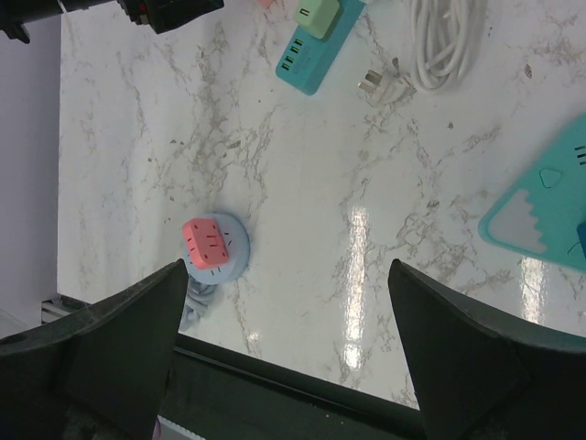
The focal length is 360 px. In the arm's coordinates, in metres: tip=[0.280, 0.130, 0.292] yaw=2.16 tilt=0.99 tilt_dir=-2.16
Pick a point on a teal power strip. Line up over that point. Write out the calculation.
Teal power strip: pixel (306, 61)
Going straight down, the gripper lands at: (420, 243)
Error right in the image: about -0.117 m
Error up in the image: about 0.213 m
Image right, in the arm's axes = (cos(yaw), sin(yaw)) = (cos(2.16), sin(2.16)) = (-0.556, 0.831)
Image up, in the arm's axes = (-sin(yaw), cos(yaw)) = (-0.831, -0.556)
Move = error right * image right + error up * image up = -0.117 * (-0.556, 0.831) + 0.213 * (-0.831, -0.556) = (-0.112, -0.216) m
Target = tip + move = (0.280, 0.130) + (-0.112, -0.216) = (0.168, -0.086) m
Distance to move = sqrt((-0.112)^2 + (-0.216)^2) = 0.243 m
Already lined up (within 0.02 m)? 0.243 >= 0.02, so no
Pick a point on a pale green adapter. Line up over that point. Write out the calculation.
Pale green adapter: pixel (314, 14)
Going straight down, the gripper lands at: (420, 243)
Error right in the image: about -0.083 m
Error up in the image: about 0.236 m
Image right, in the arm's axes = (cos(yaw), sin(yaw)) = (cos(2.16), sin(2.16)) = (-0.556, 0.831)
Image up, in the arm's axes = (-sin(yaw), cos(yaw)) = (-0.831, -0.556)
Move = error right * image right + error up * image up = -0.083 * (-0.556, 0.831) + 0.236 * (-0.831, -0.556) = (-0.150, -0.200) m
Target = tip + move = (0.280, 0.130) + (-0.150, -0.200) = (0.130, -0.070) m
Distance to move = sqrt((-0.150)^2 + (-0.200)^2) = 0.250 m
Already lined up (within 0.02 m)? 0.250 >= 0.02, so no
